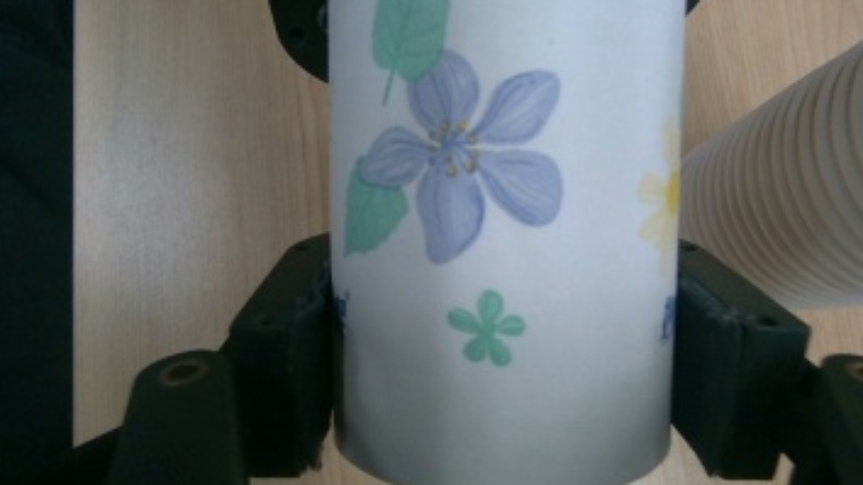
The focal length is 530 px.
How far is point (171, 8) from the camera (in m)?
0.21
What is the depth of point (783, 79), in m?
0.23
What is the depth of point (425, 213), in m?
0.07
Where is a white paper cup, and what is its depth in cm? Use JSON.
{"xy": [505, 54], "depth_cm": 6.4}
